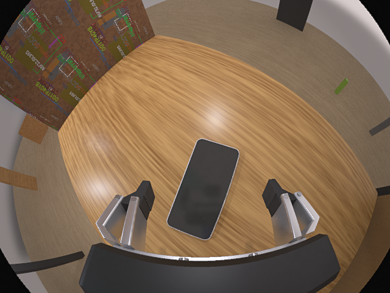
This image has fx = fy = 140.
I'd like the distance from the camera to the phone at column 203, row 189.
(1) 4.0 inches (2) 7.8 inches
2
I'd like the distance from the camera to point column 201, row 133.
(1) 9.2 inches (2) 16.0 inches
1
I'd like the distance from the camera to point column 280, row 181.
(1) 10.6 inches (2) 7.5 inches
2
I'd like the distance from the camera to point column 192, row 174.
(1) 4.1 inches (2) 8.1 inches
2
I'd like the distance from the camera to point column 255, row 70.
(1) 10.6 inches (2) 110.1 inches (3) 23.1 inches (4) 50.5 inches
1
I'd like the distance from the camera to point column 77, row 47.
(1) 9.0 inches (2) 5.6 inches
1
